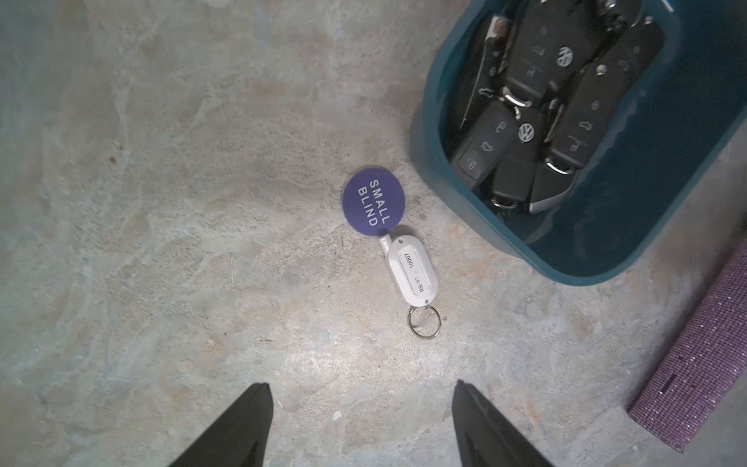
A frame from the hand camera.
Query: In which horizontal direction in the image must the car key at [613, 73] be moved to line up with the gripper?
Result: Left.
Query: quick one: does the car key move right or left to get to the purple tag?
Result: Left.
Query: vertically in the picture, does the purple tag go down or up to reach the car key?
Result: Up.
